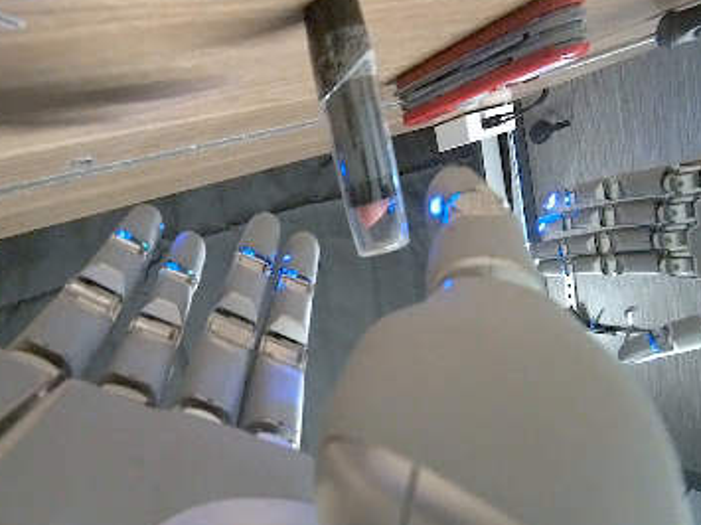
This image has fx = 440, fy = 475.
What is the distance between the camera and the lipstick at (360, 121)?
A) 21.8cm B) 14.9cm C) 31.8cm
B
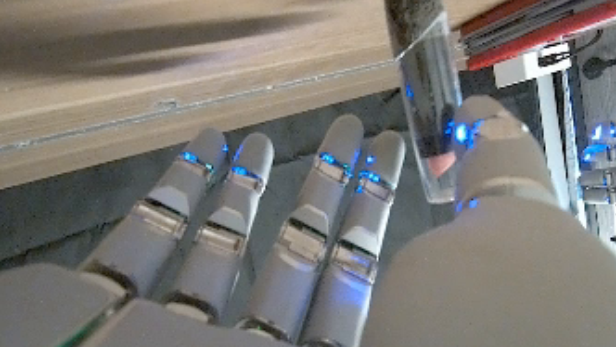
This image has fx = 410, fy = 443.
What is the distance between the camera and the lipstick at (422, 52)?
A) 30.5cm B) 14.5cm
B
